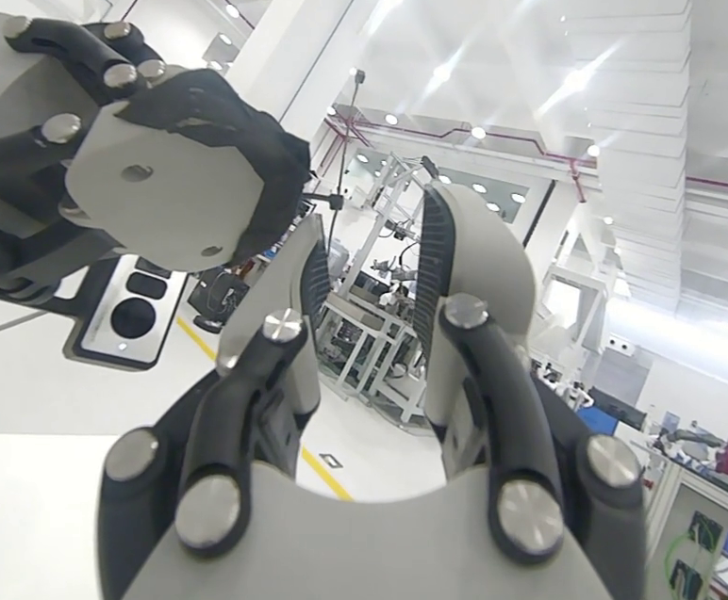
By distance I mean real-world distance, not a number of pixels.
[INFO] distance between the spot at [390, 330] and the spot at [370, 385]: 56.5 cm
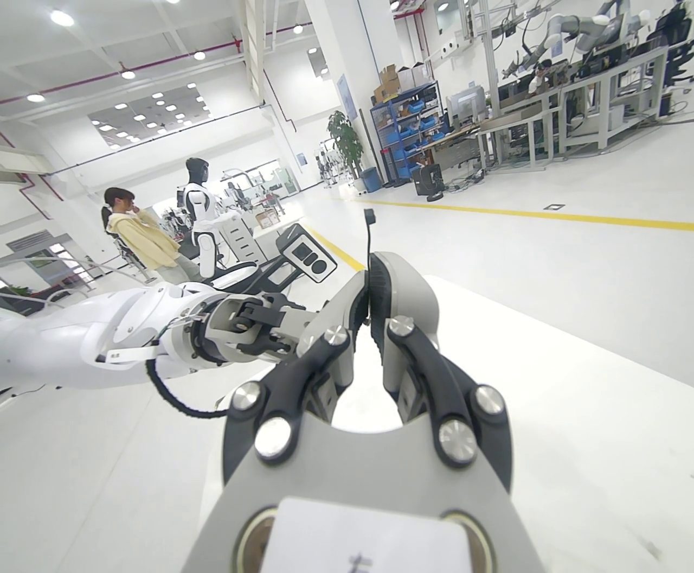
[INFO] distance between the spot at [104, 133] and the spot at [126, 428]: 650.9 cm
